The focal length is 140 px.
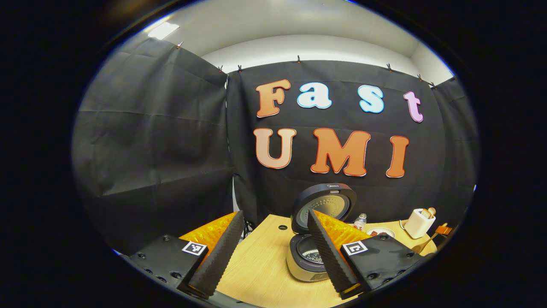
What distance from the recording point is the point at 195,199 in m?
0.693

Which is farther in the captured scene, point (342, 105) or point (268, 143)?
point (268, 143)

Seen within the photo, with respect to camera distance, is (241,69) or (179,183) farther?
(241,69)

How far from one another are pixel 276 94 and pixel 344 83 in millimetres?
488

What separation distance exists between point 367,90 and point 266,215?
132.2 cm

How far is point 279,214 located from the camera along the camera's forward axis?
3.163 feet

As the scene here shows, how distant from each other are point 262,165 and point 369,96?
3.042ft

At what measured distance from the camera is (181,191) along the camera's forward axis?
603 millimetres

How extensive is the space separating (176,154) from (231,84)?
2.698 feet

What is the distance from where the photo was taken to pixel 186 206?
2.036 feet

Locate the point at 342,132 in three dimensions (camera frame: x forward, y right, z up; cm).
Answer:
(73.6, 40.9, 16.0)

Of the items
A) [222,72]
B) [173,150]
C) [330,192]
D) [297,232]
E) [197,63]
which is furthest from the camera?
[222,72]

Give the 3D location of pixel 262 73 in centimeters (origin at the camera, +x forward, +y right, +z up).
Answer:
(91.3, -9.7, 76.0)

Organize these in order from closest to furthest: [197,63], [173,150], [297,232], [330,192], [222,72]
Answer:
1. [330,192]
2. [297,232]
3. [173,150]
4. [197,63]
5. [222,72]

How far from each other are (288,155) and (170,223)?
874 millimetres

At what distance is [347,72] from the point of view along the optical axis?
26.79 inches

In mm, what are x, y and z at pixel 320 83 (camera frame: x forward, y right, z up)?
(761, 307, 558)

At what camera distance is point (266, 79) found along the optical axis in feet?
2.962

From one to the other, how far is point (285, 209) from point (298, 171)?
0.352 meters

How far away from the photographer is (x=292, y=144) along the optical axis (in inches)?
33.99

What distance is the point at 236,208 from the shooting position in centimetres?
107.8

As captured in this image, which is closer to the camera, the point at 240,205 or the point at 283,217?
the point at 283,217

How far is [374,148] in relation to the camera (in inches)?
26.17
